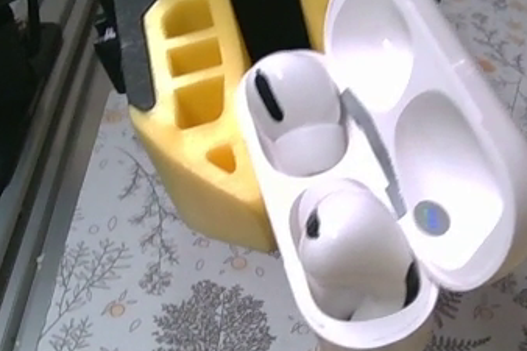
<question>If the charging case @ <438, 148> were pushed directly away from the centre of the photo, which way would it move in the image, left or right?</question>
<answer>right</answer>
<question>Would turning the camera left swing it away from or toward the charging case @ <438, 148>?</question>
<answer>away from</answer>
